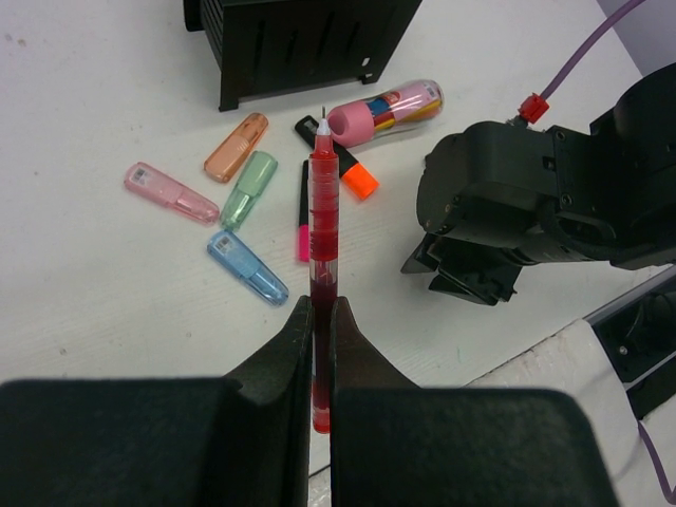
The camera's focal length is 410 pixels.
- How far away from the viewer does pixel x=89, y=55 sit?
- About 38.9 centimetres.
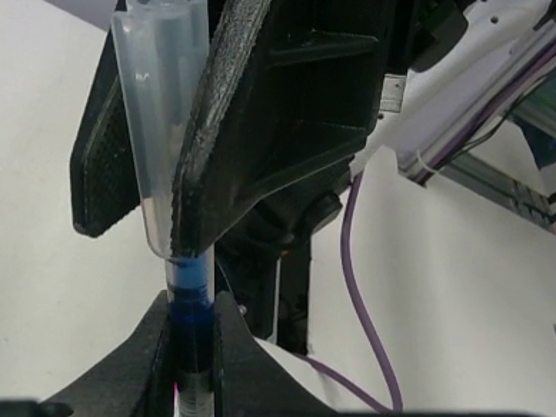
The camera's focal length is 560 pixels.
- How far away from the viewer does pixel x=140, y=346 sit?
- About 10.6 centimetres.
